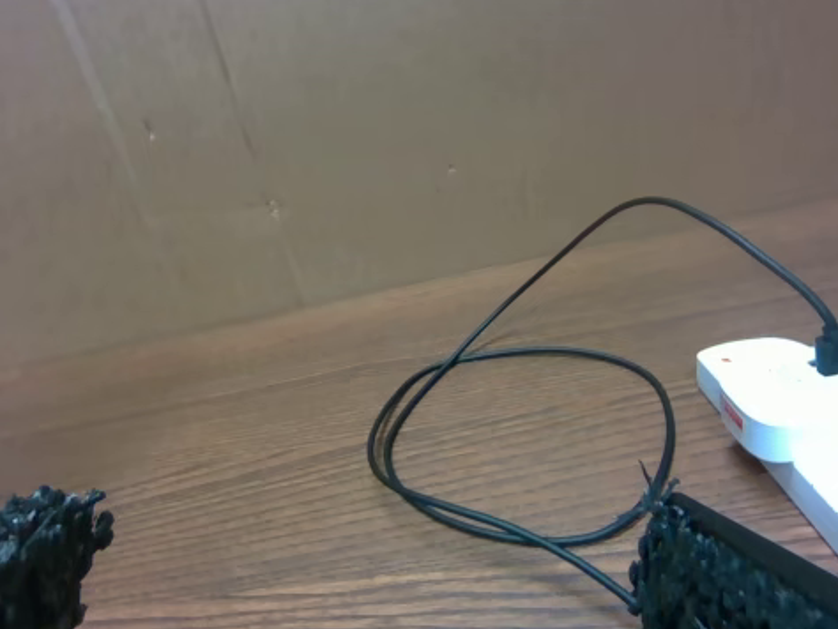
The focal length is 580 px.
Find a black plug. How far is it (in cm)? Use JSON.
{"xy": [835, 341], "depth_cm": 26.2}
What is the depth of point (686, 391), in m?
0.37
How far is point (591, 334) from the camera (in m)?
0.46
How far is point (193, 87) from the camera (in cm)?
57.1
